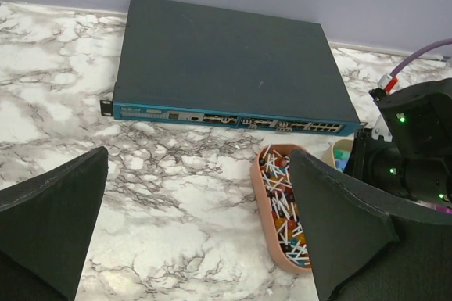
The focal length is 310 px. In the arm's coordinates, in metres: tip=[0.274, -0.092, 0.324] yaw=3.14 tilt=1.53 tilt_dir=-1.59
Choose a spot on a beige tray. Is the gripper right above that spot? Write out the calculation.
Beige tray: pixel (276, 253)
Spot straight below the gripper: (152, 276)
Gap right in the image: about 0.160 m
Gap up in the image: about 0.028 m
Image right, in the arm's axes = (cos(yaw), sin(yaw)) = (cos(3.14), sin(3.14)) = (-1.000, 0.002)
Image up, in the arm's axes = (-sin(yaw), cos(yaw)) = (-0.002, -1.000)
Move = gap right * image right + gap up * image up = 0.160 * (-1.000, 0.002) + 0.028 * (-0.002, -1.000) = (-0.160, -0.028) m
Target = tip + move = (0.274, -0.092) + (-0.160, -0.028) = (0.114, -0.120) m
Distance to move = sqrt((-0.160)^2 + (-0.028)^2) = 0.162 m
Lined up (within 0.02 m)? 0.162 >= 0.02, so no
